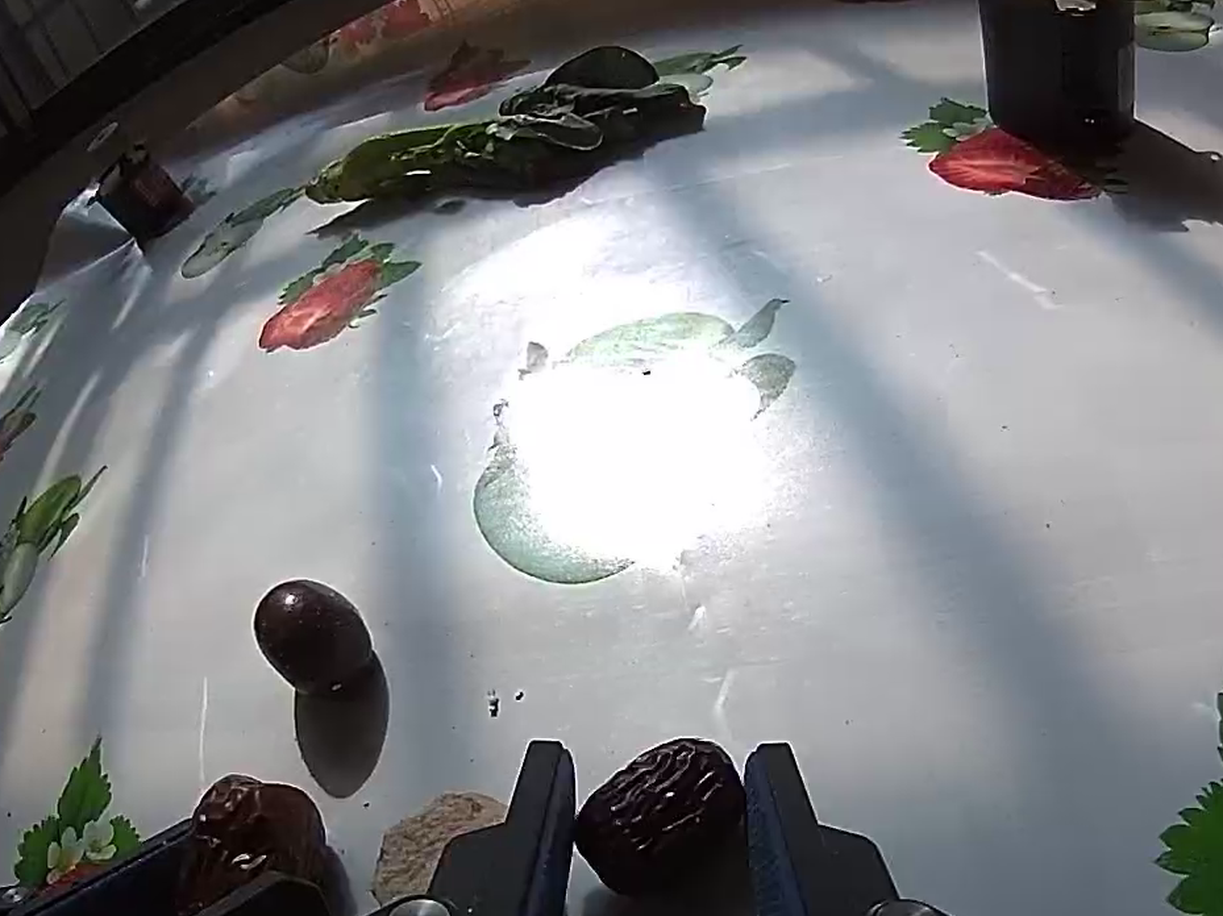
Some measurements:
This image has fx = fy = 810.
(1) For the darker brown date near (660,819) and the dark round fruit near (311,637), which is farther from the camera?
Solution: I'd go with the dark round fruit.
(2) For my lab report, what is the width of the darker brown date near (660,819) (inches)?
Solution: My estimate is 1.0 inches.
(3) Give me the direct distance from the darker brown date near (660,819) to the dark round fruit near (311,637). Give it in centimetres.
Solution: Looks like 8.5 centimetres.
